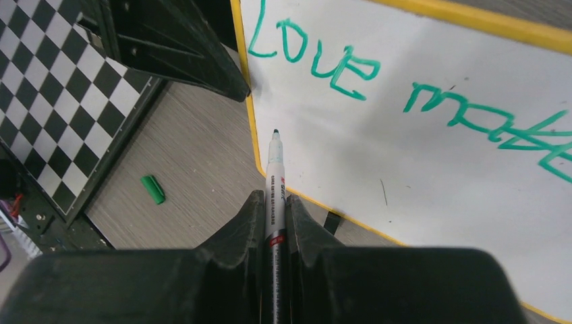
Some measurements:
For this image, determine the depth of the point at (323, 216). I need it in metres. 0.31
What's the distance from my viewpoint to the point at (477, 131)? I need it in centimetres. 14
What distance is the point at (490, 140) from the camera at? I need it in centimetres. 14
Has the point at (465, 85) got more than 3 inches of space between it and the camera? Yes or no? yes
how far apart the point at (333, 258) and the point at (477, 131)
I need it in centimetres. 14
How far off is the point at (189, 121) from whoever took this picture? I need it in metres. 0.36
